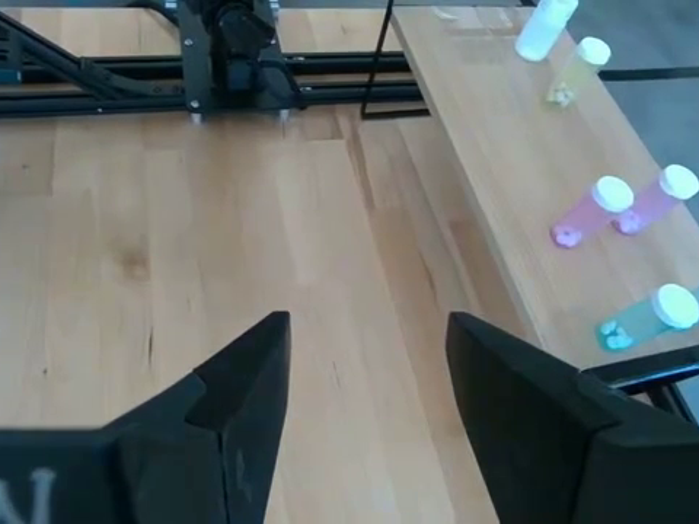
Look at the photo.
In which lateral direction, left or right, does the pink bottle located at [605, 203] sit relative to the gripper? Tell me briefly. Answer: Right!
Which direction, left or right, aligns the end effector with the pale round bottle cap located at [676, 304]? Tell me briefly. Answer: Right for the pale round bottle cap located at [676, 304].
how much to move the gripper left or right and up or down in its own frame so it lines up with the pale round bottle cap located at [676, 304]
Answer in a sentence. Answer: To line the gripper up with the pale round bottle cap located at [676, 304] in its own frame, it should move 20.7cm right and 7.3cm down.
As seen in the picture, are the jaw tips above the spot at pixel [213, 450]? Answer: Yes.
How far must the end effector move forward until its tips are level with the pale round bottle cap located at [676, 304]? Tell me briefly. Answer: Around 16.4cm forward.
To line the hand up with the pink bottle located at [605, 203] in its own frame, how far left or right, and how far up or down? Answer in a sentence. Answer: To center the pink bottle located at [605, 203] on the tool axis, the gripper moves 18.3cm right and 2.3cm down.
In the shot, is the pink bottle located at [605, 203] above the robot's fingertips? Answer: Yes.
